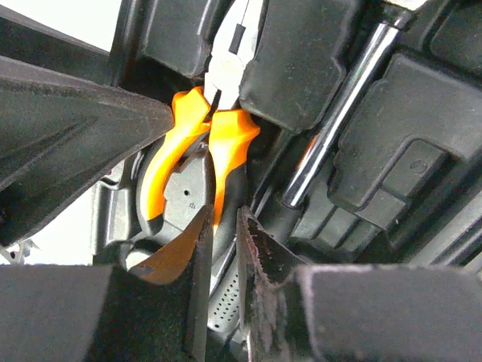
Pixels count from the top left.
TCP to the pliers along tool axis: 2.3cm
